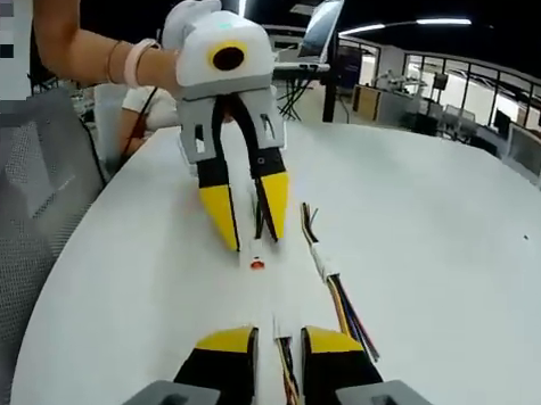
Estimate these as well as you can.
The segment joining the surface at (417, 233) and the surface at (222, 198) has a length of 19.3cm.
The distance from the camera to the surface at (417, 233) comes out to 21.3cm.
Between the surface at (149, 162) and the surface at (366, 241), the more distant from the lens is the surface at (149, 162).
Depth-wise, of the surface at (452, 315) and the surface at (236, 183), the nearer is the surface at (452, 315).
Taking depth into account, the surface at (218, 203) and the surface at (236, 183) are 11.6cm apart.
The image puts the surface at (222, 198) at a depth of 17.1cm.
